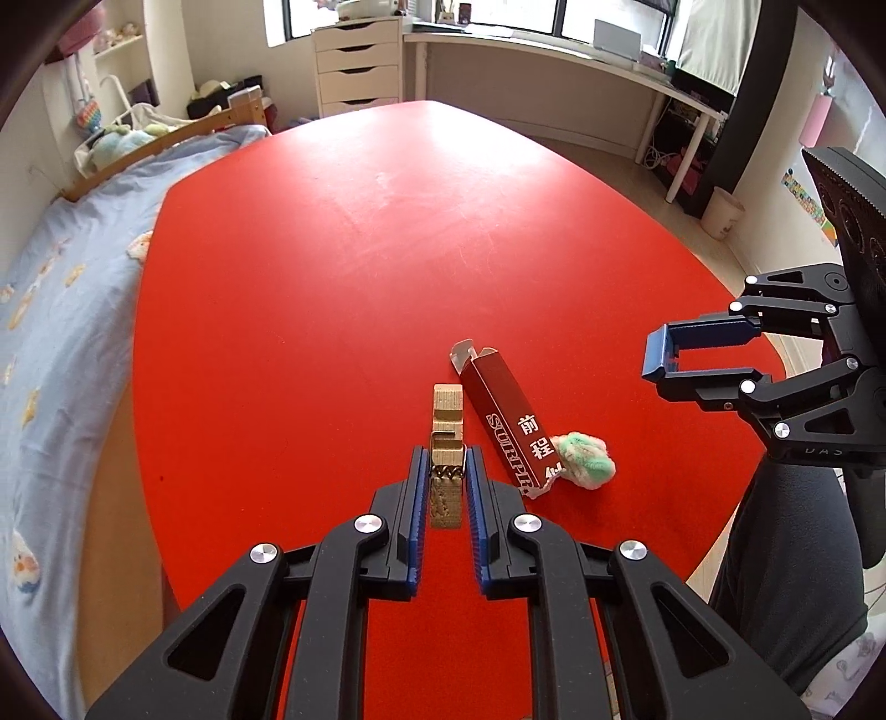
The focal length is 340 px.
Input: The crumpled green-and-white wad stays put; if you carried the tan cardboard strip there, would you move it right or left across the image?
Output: Right
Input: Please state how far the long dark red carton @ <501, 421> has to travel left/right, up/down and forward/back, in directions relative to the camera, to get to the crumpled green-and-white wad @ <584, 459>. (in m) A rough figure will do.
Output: Right by 0.04 m, down by 0.02 m, back by 0.02 m
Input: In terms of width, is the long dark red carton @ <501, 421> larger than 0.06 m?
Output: Nope
